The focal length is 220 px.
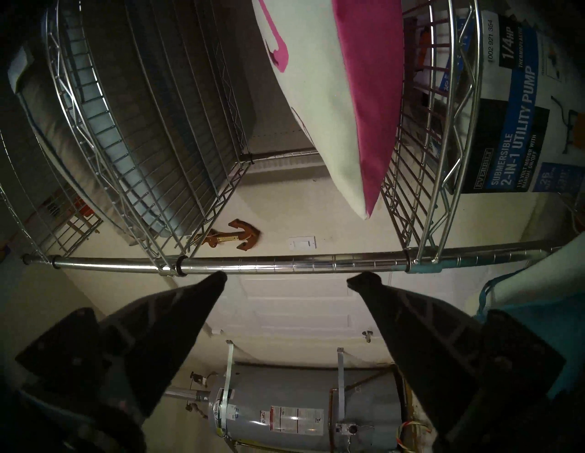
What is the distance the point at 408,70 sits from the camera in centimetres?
26.7

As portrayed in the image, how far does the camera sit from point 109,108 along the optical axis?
0.752ft

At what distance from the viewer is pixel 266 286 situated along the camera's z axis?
1.229m

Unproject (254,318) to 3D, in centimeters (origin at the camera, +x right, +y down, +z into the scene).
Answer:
(-24.6, 63.0, 147.1)

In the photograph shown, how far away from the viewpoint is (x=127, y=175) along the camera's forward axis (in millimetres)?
272

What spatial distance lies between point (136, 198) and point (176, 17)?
0.369m

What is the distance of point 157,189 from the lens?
328 mm

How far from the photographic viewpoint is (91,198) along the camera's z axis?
32.4cm

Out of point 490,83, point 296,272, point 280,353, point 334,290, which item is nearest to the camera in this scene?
point 490,83

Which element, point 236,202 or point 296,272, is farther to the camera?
point 236,202

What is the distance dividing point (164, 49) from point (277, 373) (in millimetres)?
2085

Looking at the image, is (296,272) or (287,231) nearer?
(296,272)

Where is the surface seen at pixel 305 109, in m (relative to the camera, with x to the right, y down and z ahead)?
(0.016, -0.123, 0.229)

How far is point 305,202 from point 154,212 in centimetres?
57.2

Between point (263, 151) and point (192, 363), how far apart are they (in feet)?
7.658

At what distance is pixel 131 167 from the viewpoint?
0.278 m

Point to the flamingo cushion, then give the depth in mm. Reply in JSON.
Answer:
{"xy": [347, 95], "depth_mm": 192}

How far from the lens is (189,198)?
0.405 meters
